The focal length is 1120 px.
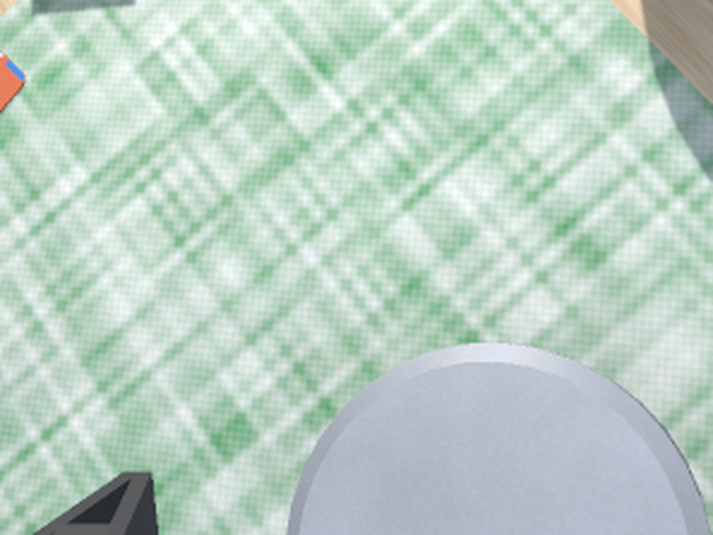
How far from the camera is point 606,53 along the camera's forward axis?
0.863ft

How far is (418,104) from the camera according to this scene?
27.5 cm

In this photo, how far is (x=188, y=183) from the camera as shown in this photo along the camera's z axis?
0.289 metres

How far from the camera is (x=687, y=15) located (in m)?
0.259

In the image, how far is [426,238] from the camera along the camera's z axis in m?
0.270

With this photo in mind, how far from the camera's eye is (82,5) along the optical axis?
1.001 ft

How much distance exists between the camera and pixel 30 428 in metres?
0.292

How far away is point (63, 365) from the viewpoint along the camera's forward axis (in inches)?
11.50

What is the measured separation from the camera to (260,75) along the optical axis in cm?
28.8
